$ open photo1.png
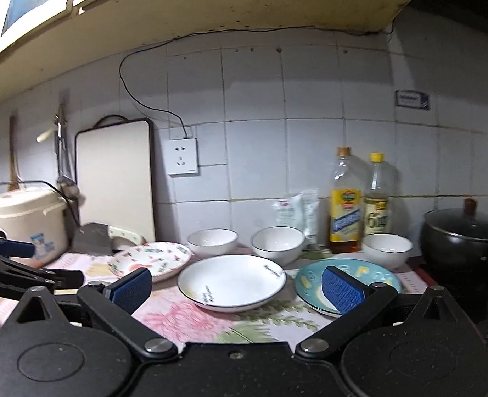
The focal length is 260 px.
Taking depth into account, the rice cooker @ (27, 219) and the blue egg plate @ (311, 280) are 0.700 metres apart.
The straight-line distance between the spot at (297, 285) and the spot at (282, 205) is 0.245 metres.
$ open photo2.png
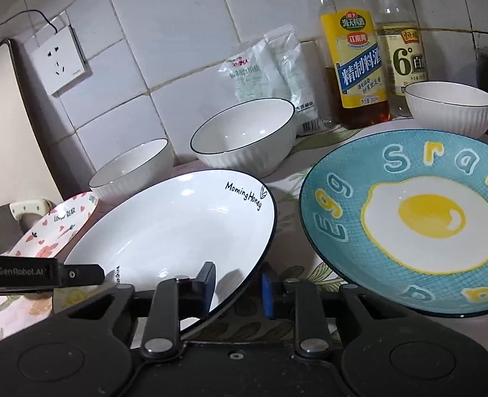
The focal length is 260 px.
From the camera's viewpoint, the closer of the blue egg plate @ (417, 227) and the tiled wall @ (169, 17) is the blue egg plate.
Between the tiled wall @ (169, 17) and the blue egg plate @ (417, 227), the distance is 0.381 metres.
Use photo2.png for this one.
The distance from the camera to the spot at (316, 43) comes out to 0.325 metres.
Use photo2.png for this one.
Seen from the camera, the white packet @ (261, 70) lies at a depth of 0.316 metres.
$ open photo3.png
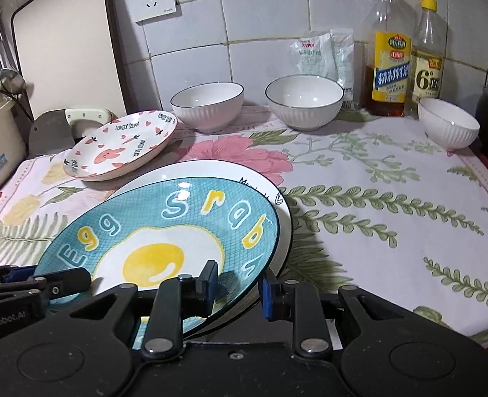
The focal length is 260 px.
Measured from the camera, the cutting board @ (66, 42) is 0.362 metres away.
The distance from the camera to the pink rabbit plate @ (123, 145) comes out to 0.413 metres.
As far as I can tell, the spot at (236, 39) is 0.415 metres from the camera.
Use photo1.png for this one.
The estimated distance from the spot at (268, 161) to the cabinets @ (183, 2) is 0.431 metres.
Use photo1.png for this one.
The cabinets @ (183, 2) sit 0.423 metres from the camera.
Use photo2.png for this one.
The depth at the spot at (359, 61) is 0.281 metres.
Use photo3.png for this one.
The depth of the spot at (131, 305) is 0.077 metres.
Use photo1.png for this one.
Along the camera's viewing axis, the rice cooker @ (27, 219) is 0.513 metres out.
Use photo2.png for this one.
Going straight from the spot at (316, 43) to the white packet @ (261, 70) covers 0.100 metres.
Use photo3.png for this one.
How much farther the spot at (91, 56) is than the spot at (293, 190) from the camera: 0.092 metres.
